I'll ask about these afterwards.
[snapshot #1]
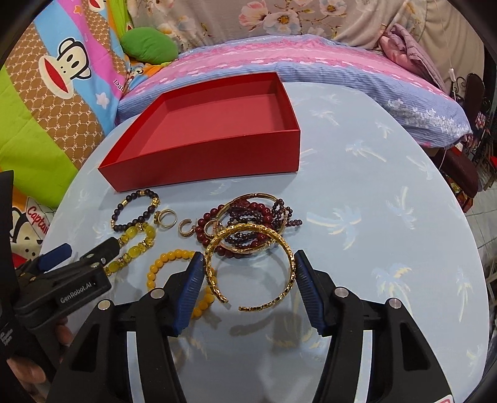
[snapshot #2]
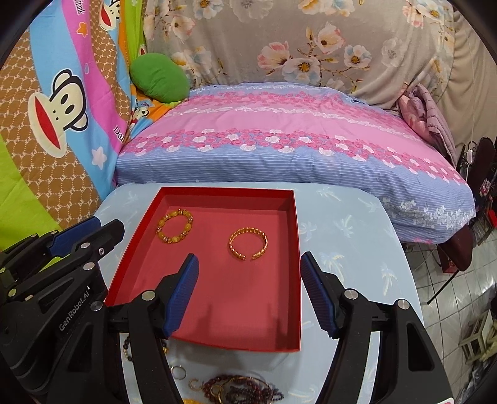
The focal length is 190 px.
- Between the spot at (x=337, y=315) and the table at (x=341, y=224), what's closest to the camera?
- the spot at (x=337, y=315)
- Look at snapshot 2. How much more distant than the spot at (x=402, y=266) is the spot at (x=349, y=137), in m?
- ~0.263 m
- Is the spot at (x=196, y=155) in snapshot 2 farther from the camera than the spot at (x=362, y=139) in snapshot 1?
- yes
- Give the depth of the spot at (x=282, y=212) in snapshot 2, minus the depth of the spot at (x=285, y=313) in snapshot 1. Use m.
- 0.221 m
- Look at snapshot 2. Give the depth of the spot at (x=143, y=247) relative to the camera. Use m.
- ~0.276 m
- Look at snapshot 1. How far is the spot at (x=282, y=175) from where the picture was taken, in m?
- ~0.195 m
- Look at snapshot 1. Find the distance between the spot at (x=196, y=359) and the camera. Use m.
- ~0.105 m
